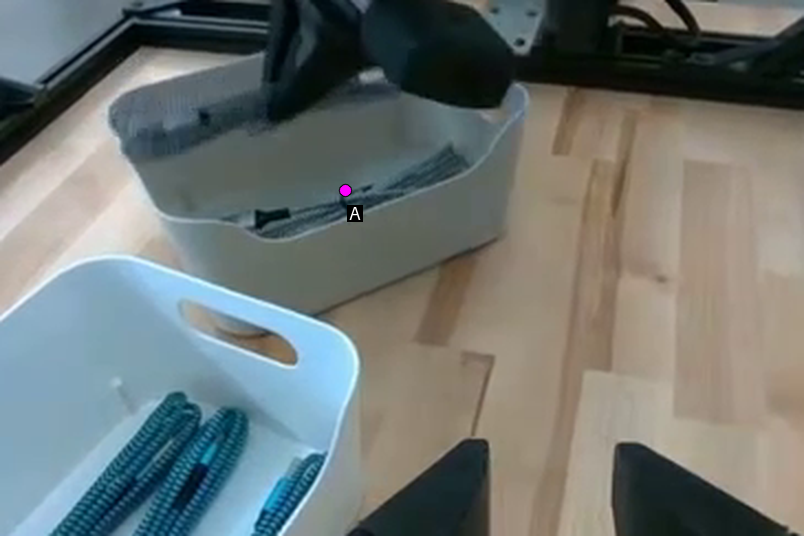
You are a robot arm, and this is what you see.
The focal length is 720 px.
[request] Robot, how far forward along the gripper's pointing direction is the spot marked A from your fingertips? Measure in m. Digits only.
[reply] 0.363
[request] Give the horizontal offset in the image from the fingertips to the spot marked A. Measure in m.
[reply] left 0.096
